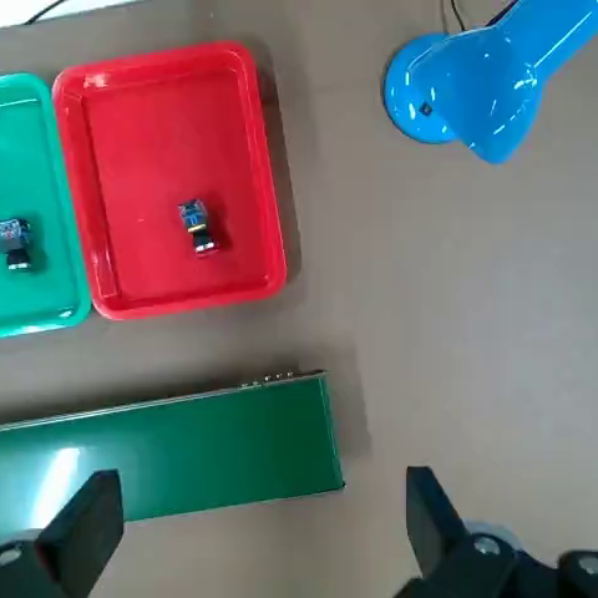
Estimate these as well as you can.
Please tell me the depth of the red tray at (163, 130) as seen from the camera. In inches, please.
25.5 inches

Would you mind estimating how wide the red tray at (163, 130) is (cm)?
26.0 centimeters

